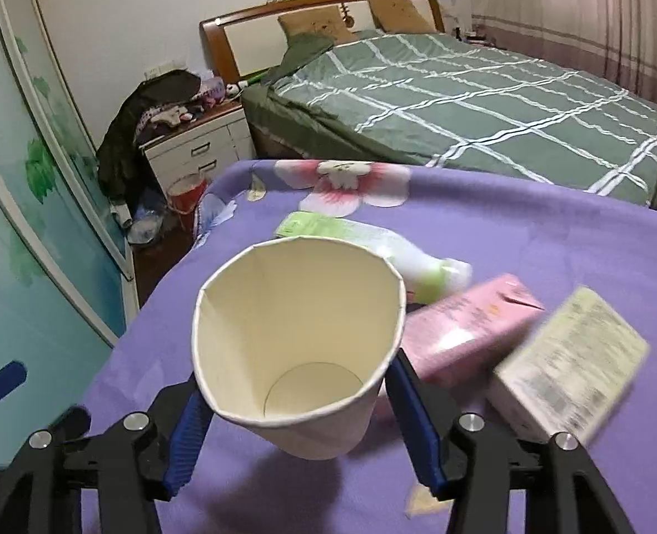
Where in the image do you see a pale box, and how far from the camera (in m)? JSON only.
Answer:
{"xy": [573, 358], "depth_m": 0.171}

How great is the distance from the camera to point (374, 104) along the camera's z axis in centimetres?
111.2

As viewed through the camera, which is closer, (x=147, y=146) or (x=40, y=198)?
(x=40, y=198)

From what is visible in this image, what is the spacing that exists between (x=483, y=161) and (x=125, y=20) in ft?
6.649

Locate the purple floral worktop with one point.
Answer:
(611, 468)

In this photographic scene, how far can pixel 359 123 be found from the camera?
3.356ft

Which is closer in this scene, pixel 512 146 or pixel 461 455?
pixel 461 455

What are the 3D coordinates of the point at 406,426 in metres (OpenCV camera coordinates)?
(0.022, 0.044, 0.085)

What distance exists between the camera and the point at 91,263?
1098 mm

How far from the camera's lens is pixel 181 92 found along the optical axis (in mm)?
1513

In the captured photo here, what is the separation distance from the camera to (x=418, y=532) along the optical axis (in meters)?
0.145

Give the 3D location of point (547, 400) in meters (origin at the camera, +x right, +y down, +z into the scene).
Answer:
(0.129, 0.076, 0.158)

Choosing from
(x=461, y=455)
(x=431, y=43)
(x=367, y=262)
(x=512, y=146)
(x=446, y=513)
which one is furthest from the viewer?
(x=431, y=43)

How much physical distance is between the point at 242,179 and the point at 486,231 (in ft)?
1.008

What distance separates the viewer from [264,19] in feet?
5.530

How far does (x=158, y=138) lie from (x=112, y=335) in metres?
1.089

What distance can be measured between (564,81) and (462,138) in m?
1.171

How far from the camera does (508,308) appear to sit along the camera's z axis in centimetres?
18.9

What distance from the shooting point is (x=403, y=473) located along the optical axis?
0.173 m
